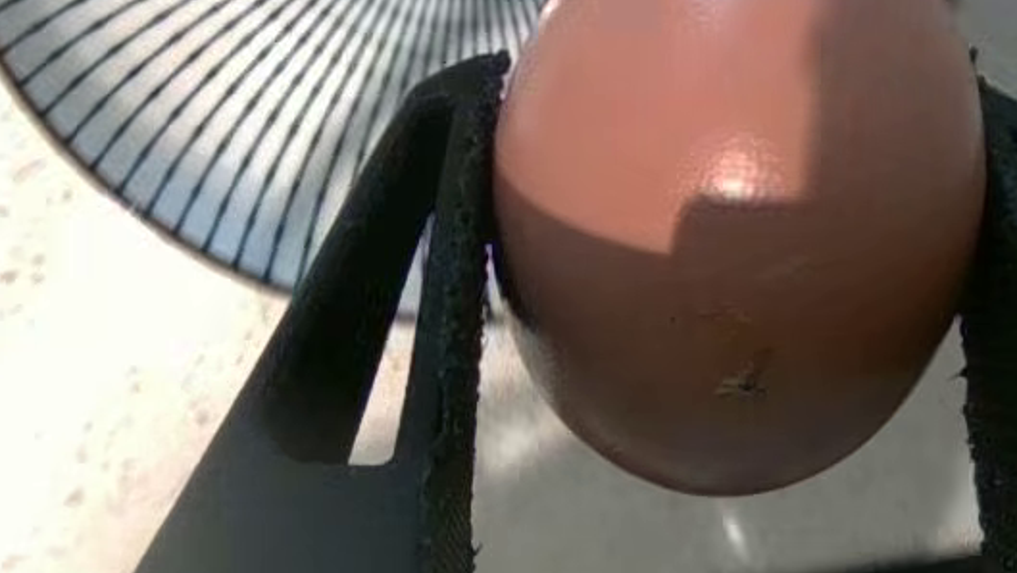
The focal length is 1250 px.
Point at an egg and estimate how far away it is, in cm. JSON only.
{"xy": [739, 183], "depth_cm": 9.1}
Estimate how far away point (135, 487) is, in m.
0.279
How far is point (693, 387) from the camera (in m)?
0.099
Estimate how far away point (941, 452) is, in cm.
31.3
